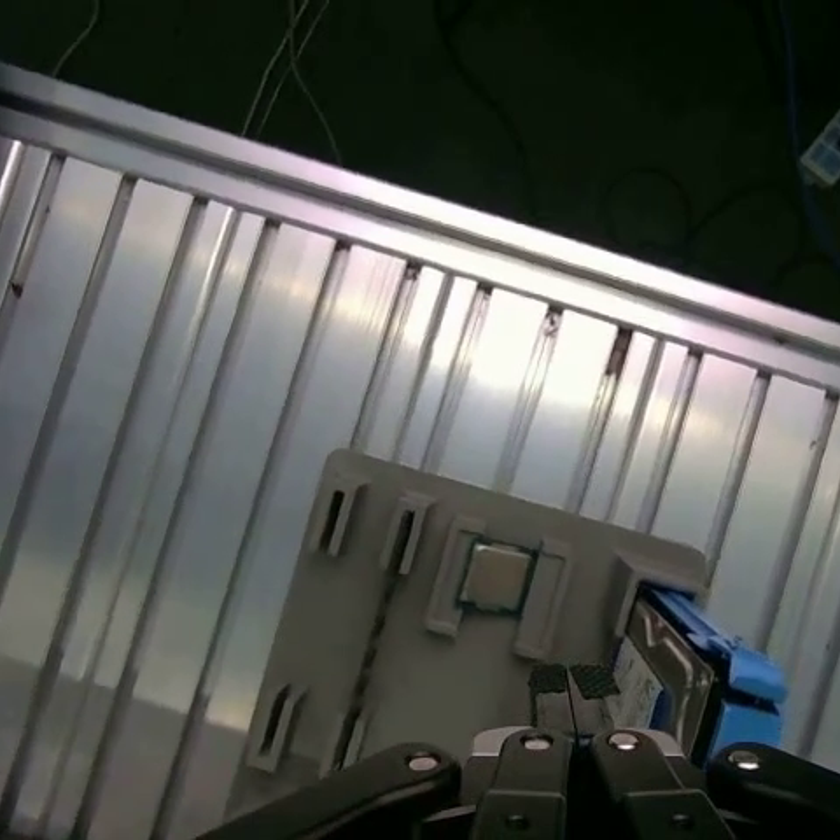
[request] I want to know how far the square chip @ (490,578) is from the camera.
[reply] The camera is separated from the square chip @ (490,578) by 35.4 cm.
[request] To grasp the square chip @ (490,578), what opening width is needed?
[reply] The breadth of the square chip @ (490,578) is about 3.2 cm.
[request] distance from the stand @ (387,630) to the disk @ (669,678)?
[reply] The stand @ (387,630) and the disk @ (669,678) sit about 16.4 cm from each other.
